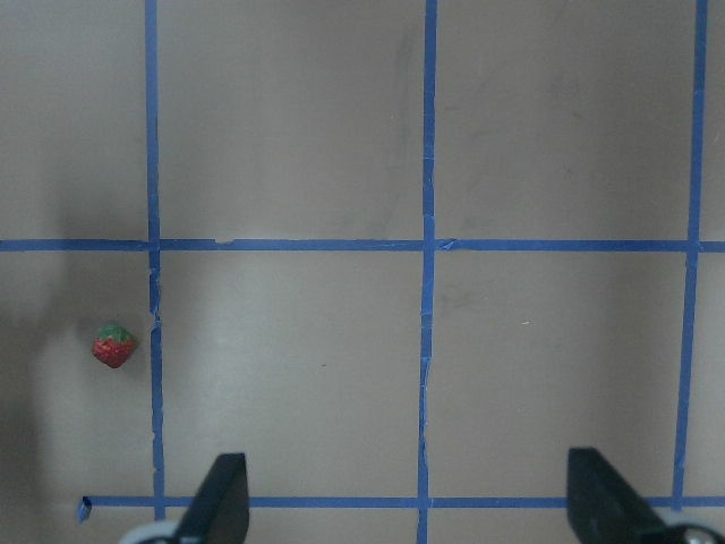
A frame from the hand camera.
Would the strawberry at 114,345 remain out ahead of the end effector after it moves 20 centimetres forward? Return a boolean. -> True
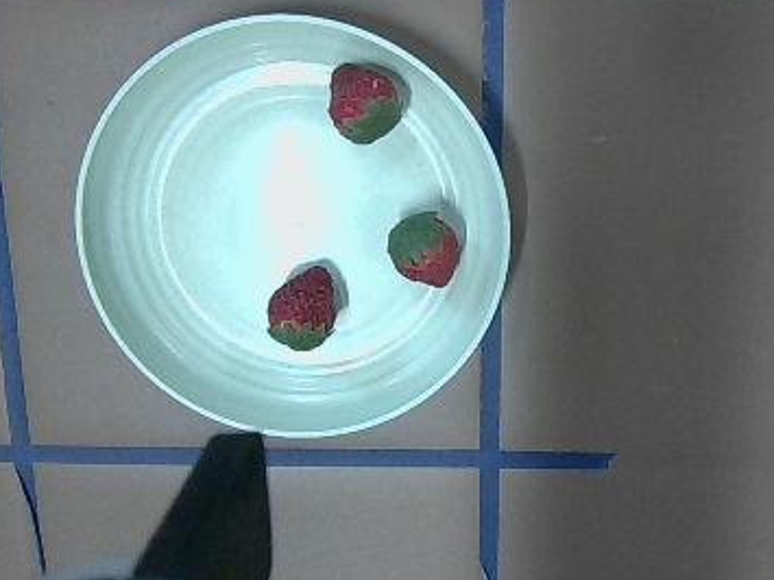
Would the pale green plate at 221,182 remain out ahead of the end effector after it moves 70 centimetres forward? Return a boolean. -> False
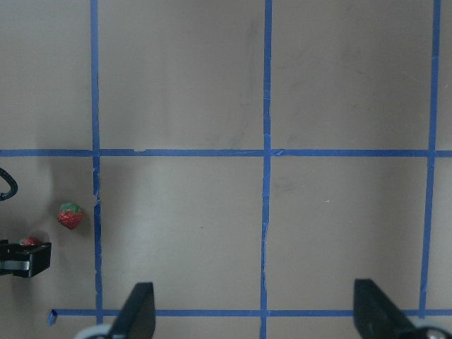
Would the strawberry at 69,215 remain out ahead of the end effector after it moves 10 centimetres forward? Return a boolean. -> True
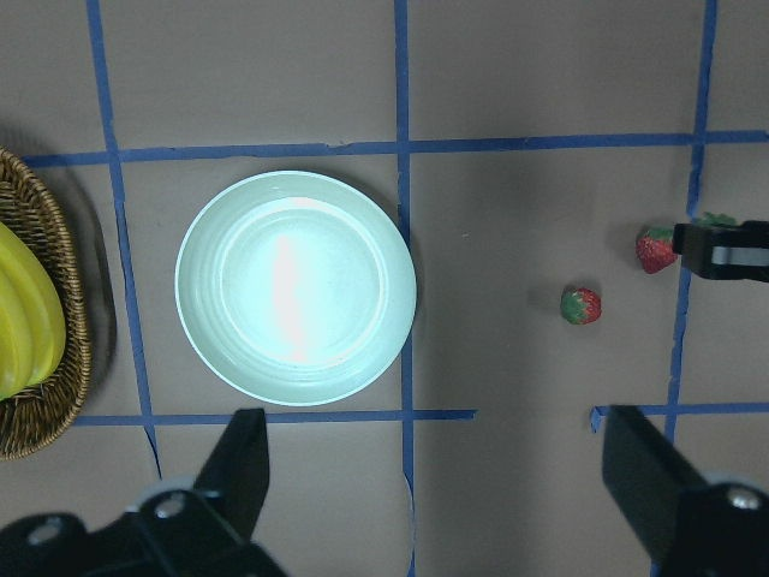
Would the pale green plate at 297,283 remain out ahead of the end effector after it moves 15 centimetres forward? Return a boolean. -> True
